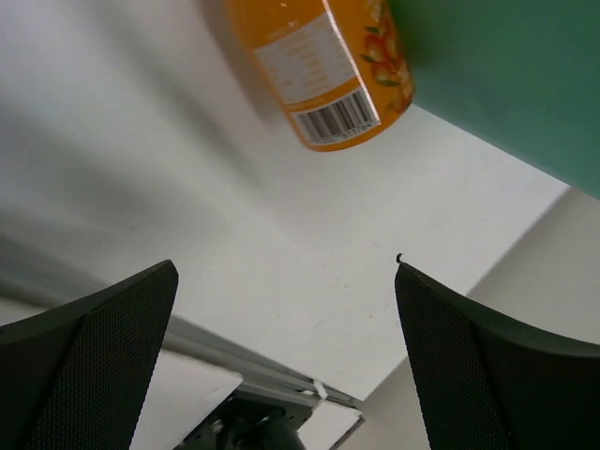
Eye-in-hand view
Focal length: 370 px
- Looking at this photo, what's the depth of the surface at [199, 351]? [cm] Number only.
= 29.3
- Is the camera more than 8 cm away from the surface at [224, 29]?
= Yes.
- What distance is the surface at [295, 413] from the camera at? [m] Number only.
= 0.471
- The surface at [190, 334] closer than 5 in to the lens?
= No.
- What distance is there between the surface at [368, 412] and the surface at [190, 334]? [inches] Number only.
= 20.3
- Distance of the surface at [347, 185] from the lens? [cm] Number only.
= 28.7
